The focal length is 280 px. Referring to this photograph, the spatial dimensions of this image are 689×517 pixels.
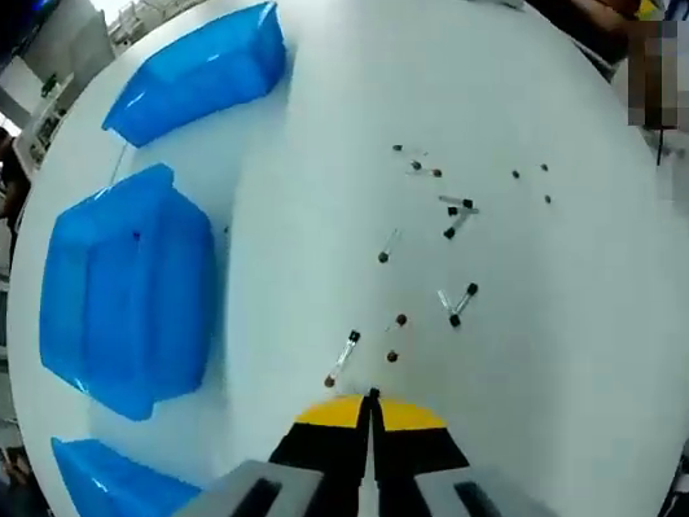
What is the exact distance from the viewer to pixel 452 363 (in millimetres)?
118

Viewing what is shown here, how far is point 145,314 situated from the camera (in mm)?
90

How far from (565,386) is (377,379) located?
0.109m

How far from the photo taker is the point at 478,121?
15.6 centimetres

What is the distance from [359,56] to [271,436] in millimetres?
285

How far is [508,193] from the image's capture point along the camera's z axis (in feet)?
0.454

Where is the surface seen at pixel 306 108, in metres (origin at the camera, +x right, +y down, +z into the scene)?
(-0.029, -0.110, 0.178)

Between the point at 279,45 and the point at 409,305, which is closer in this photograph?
the point at 409,305

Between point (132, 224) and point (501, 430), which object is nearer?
point (501, 430)

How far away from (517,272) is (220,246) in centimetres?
17.0

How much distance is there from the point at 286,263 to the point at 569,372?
17.1 centimetres

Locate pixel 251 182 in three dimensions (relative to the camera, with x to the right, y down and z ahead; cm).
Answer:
(-6.0, -4.9, 16.4)

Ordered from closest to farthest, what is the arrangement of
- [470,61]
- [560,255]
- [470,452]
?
[470,452], [560,255], [470,61]

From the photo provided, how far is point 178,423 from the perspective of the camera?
12.8 cm

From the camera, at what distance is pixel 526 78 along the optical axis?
0.549 ft

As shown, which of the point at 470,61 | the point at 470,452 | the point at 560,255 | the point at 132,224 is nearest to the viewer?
the point at 470,452

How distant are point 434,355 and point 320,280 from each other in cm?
6.8

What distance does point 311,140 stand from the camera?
0.549 feet

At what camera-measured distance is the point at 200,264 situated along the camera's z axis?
133mm

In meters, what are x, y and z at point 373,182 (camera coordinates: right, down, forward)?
(0.016, -0.044, 0.152)

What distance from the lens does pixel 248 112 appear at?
0.613 ft

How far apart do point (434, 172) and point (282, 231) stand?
0.306 ft

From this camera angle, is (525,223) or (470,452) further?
(525,223)
